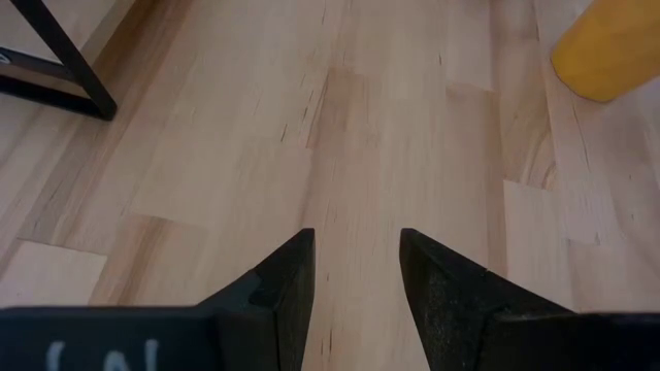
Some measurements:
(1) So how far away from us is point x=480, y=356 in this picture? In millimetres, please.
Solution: 62 mm
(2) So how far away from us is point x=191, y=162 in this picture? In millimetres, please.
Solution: 201 mm
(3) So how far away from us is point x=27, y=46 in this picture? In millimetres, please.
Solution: 161 mm
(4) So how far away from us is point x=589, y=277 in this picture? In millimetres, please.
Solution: 223 mm
